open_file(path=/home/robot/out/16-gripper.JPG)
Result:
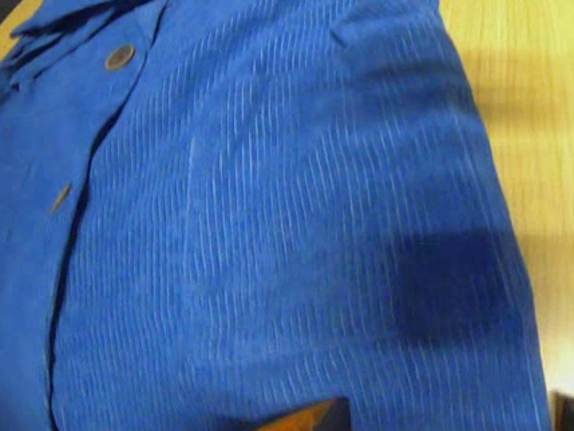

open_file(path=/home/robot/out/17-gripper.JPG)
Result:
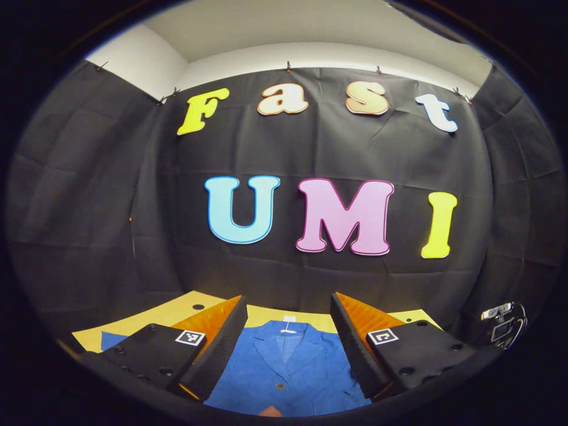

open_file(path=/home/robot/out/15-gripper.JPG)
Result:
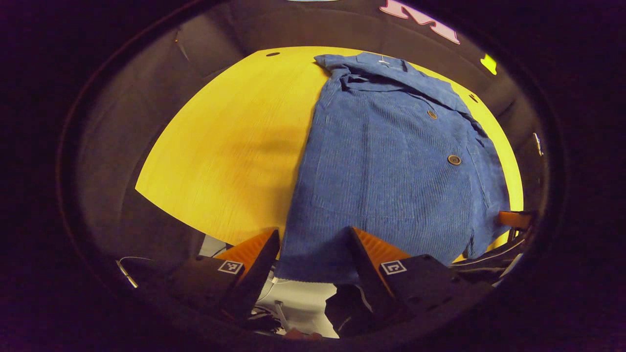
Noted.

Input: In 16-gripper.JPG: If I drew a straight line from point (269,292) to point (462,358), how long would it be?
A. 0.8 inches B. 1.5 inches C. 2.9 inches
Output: C
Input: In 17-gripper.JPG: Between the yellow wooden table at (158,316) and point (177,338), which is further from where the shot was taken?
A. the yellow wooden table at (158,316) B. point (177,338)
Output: A
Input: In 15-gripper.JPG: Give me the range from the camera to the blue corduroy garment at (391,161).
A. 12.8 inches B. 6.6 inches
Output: B
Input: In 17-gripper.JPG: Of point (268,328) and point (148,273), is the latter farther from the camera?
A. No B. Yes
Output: B
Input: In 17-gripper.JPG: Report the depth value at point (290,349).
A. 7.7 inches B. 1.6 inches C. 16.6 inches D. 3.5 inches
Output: C
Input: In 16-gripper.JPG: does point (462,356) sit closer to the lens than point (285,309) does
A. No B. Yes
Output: B
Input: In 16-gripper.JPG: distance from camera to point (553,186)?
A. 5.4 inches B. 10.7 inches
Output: A
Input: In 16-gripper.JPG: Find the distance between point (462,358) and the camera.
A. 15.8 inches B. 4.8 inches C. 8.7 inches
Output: B
